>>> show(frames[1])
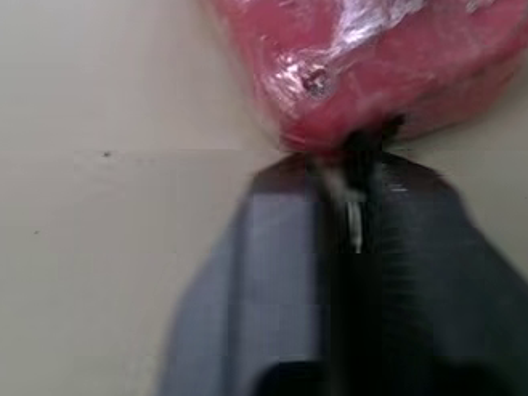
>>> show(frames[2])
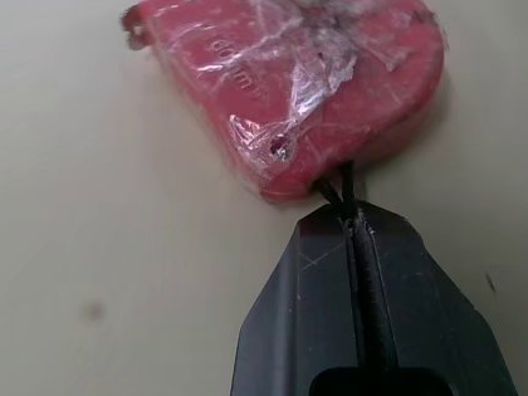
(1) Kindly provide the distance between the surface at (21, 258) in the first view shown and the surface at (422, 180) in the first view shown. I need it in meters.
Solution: about 0.057 m
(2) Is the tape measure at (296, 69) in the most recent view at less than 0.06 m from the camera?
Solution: no
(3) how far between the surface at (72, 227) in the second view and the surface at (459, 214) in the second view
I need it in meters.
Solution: about 0.076 m
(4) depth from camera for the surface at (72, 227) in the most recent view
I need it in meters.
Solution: about 0.099 m
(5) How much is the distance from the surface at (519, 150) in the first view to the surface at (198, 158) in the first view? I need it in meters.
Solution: about 0.051 m
